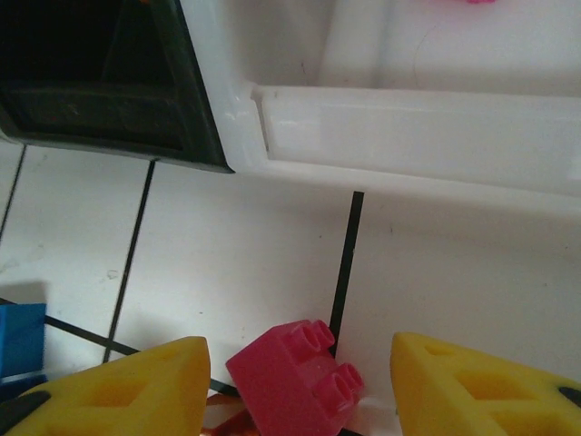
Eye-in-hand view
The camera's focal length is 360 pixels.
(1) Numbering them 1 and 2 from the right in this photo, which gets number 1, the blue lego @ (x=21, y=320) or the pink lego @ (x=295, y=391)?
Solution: the pink lego
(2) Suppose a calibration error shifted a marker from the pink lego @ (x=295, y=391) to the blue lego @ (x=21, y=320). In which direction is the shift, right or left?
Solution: left
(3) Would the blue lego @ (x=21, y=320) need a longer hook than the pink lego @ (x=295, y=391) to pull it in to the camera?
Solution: yes
